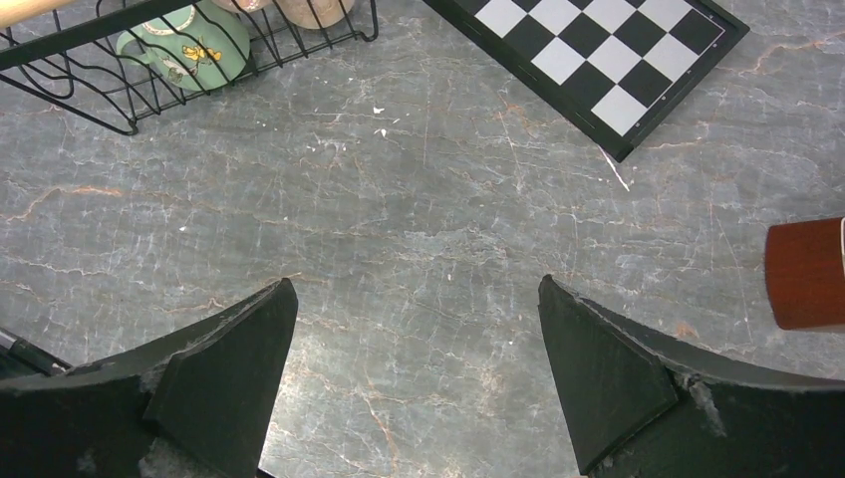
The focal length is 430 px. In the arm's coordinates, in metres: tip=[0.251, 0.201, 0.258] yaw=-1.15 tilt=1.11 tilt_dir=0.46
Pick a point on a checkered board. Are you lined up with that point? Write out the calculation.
Checkered board: pixel (599, 54)
Where the gripper would land if it went straight down: (438, 318)
Offset right in the picture ≈ 0.149 m
Offset up in the picture ≈ 0.236 m
Picture right, in the arm's axes = (cos(yaw), sin(yaw)) = (cos(-1.15), sin(-1.15)) = (0.408, -0.913)
Picture up, in the arm's axes = (-sin(yaw), cos(yaw)) = (0.913, 0.408)
Move = offset right × picture right + offset up × picture up = 0.149 × (0.408, -0.913) + 0.236 × (0.913, 0.408) = (0.276, -0.040) m
Target = tip + move = (0.251, 0.201) + (0.276, -0.040) = (0.527, 0.161) m
Length of the move = √(0.276² + (-0.040)²) = 0.279 m
Lined up (within 0.02 m)? 0.279 ≥ 0.02, so no
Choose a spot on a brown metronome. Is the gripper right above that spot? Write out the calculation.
Brown metronome: pixel (807, 274)
Where the gripper would land if it went straight down: (438, 318)
Offset right in the picture ≈ 0.295 m
Offset up in the picture ≈ 0.032 m
Picture right, in the arm's axes = (cos(yaw), sin(yaw)) = (cos(-1.15), sin(-1.15)) = (0.408, -0.913)
Picture up, in the arm's axes = (-sin(yaw), cos(yaw)) = (0.913, 0.408)
Move = offset right × picture right + offset up × picture up = 0.295 × (0.408, -0.913) + 0.032 × (0.913, 0.408) = (0.150, -0.256) m
Target = tip + move = (0.251, 0.201) + (0.150, -0.256) = (0.401, -0.055) m
Length of the move = √(0.150² + (-0.256)²) = 0.297 m
Lined up (within 0.02 m)? 0.297 ≥ 0.02, so no
